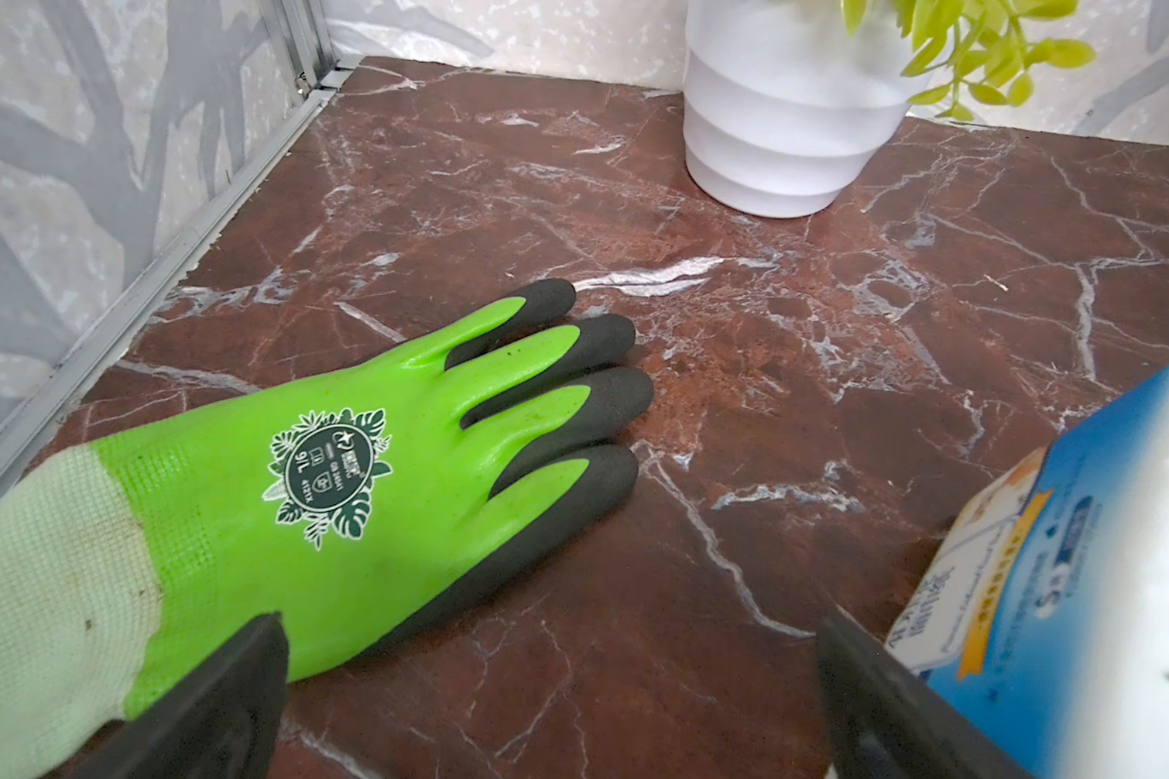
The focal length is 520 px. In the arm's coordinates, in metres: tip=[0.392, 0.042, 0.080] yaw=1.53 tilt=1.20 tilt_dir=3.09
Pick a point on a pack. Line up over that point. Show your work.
Pack: at (1143, 612)
Where the gripper would land: (544, 715)
Offset right in the image ~ 0.096 m
Offset up in the image ~ 0.001 m
Image right, in the arm's axes = (cos(yaw), sin(yaw)) = (cos(1.53), sin(1.53)) = (0.041, 0.999)
Image up, in the arm's axes = (-sin(yaw), cos(yaw)) = (-0.999, 0.041)
Move = offset right * image right + offset up * image up = 0.096 * (0.041, 0.999) + 0.001 * (-0.999, 0.041) = (0.003, 0.096) m
Goal = tip + move = (0.392, 0.042) + (0.003, 0.096) = (0.395, 0.138) m
Length of the move = sqrt(0.003**2 + 0.096**2) = 0.096 m
Lined up before moving (within 0.02 m)? 0.096 >= 0.02, so no
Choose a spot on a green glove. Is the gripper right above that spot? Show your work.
Green glove: at (330, 483)
Where the gripper would land: (544, 715)
Offset right in the image ~ -0.070 m
Offset up in the image ~ 0.056 m
Image right, in the arm's axes = (cos(yaw), sin(yaw)) = (cos(1.53), sin(1.53)) = (0.041, 0.999)
Image up, in the arm's axes = (-sin(yaw), cos(yaw)) = (-0.999, 0.041)
Move = offset right * image right + offset up * image up = -0.070 * (0.041, 0.999) + 0.056 * (-0.999, 0.041) = (-0.059, -0.068) m
Goal = tip + move = (0.392, 0.042) + (-0.059, -0.068) = (0.333, -0.026) m
Length of the move = sqrt((-0.059)**2 + (-0.068)**2) = 0.090 m
Lined up (within 0.02 m)? 0.090 >= 0.02, so no
